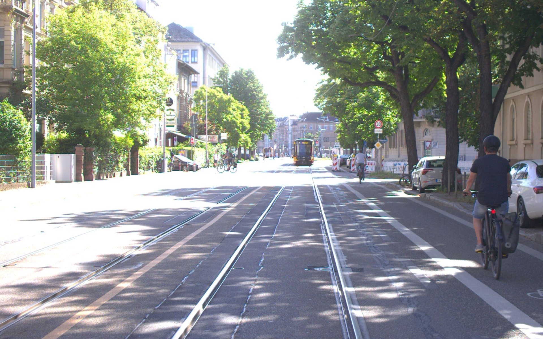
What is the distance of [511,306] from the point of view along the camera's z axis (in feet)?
32.9

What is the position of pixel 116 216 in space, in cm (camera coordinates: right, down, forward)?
(-364, 121, 2310)

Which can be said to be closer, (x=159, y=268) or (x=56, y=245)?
(x=159, y=268)

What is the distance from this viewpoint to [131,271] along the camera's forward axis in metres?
12.6

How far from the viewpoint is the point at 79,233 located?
18329 millimetres

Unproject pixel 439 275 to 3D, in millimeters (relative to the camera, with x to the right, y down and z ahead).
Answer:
(2214, 1411, 12605)

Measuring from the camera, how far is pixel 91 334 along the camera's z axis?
823 cm

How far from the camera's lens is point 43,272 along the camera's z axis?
12514 millimetres

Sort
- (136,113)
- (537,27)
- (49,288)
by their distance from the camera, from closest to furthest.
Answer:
(49,288) → (537,27) → (136,113)

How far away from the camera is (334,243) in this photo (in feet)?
54.7

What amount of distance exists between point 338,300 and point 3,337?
3.67 meters

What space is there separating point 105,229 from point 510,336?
12304 millimetres

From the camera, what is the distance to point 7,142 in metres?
35.5

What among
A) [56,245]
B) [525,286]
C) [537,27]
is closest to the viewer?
[525,286]

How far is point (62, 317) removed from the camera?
9.03 m

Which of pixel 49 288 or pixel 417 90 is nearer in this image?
pixel 49 288

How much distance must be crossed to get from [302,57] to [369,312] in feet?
135

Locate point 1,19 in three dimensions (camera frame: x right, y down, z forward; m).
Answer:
(-14.18, -7.68, 51.22)

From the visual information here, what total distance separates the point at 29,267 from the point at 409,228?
9.49 m

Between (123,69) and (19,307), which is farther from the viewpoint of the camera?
(123,69)

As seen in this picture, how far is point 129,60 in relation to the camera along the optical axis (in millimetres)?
48688

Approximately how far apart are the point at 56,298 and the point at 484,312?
448 centimetres

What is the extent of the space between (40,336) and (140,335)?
2.74ft
